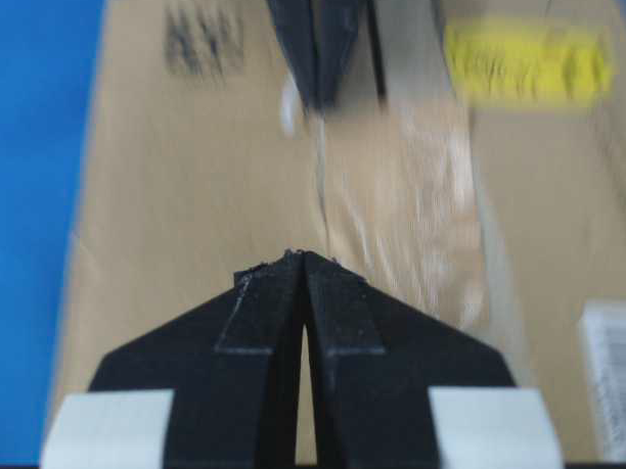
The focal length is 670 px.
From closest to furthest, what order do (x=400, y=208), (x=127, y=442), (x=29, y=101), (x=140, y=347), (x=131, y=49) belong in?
(x=127, y=442) → (x=140, y=347) → (x=400, y=208) → (x=131, y=49) → (x=29, y=101)

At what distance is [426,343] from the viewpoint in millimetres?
101

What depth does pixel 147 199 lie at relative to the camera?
0.217m

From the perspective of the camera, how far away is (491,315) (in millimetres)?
195

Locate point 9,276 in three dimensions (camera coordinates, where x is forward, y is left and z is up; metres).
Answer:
(0.322, 0.148, -0.020)

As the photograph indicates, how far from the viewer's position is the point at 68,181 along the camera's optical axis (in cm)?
35.3

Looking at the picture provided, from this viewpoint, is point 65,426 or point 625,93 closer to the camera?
point 65,426

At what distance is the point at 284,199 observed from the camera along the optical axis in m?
0.214

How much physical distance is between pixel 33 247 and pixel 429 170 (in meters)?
0.213

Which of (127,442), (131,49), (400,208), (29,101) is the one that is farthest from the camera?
(29,101)

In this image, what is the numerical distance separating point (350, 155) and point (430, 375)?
0.137 meters

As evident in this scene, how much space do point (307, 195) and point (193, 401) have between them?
135 millimetres

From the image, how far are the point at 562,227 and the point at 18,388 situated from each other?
0.235 metres

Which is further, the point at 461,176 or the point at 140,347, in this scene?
the point at 461,176

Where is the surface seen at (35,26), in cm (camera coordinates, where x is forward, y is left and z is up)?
(41.6, 17.4, 13.1)

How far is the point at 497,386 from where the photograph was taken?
0.282 feet

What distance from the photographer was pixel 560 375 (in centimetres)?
18.7

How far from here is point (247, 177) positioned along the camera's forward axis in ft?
0.721

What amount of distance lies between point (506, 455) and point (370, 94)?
0.170 meters

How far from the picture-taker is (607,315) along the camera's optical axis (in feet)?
0.642

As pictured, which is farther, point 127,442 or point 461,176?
point 461,176

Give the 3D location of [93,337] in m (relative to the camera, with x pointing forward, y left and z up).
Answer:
(0.193, 0.064, -0.030)

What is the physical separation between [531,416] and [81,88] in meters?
0.363
